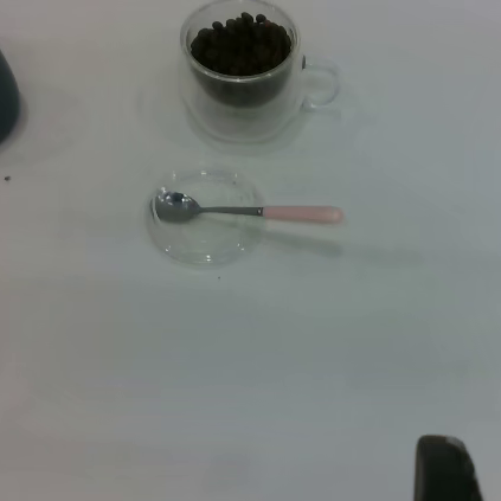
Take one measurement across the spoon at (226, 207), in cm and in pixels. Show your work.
Real size ≈ 13.9 cm
Edge pixels: (155, 207), (340, 208)
Size in the image = √((340 - 155)² + (208 - 207)²) = 185 px
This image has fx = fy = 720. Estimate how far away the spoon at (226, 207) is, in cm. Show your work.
Depth = focal length · real size / size in the image = 720 · 13.9 / 185 = 54.1 cm
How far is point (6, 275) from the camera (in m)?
0.51
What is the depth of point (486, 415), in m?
0.48
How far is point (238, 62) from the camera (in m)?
0.54
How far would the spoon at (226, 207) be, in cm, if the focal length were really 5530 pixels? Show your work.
Depth = focal length · real size / size in the image = 5530 · 13.9 / 185 = 415.5 cm
